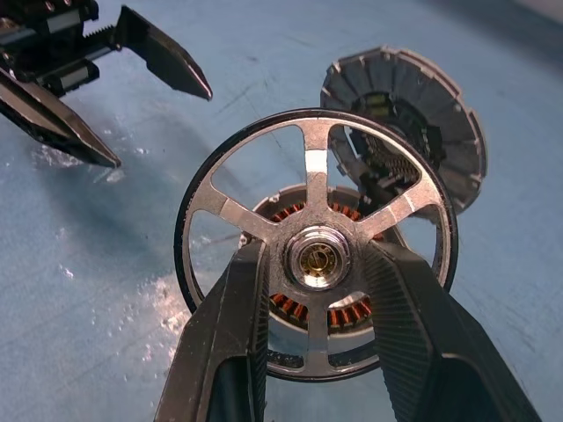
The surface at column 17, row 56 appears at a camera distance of 16.6 centimetres.
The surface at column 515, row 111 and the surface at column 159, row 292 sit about 36.2 centimetres from each other.
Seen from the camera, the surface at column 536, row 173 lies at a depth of 29.2 centimetres.
